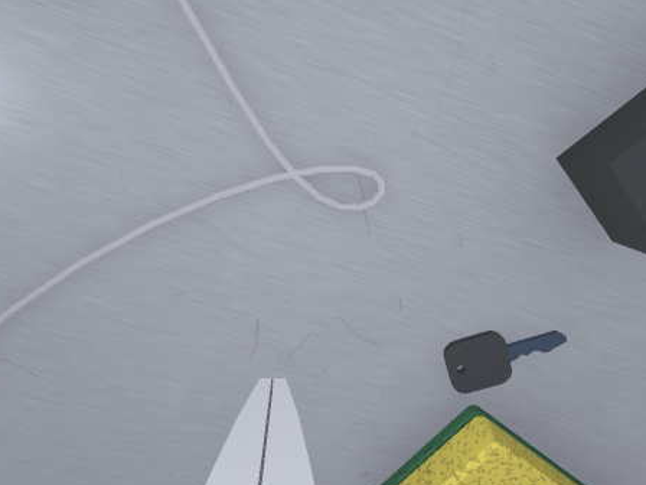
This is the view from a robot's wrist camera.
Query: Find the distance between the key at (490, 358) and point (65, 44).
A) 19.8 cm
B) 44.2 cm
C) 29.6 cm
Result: A
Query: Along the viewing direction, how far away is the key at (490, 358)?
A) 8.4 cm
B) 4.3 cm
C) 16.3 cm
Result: C
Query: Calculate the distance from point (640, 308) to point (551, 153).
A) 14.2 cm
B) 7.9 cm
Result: B
